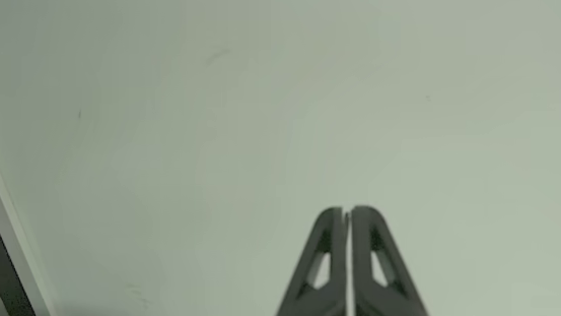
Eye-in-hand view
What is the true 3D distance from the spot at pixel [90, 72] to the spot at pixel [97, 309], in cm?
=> 38 cm or so.
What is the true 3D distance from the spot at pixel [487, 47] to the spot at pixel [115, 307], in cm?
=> 64 cm or so.
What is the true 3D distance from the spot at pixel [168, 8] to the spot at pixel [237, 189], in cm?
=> 23 cm or so.
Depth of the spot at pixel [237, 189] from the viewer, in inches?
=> The spot at pixel [237, 189] sits about 26 in away.
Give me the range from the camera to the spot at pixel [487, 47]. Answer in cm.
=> Close to 53 cm.
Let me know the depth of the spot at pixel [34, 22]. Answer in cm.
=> 58 cm.
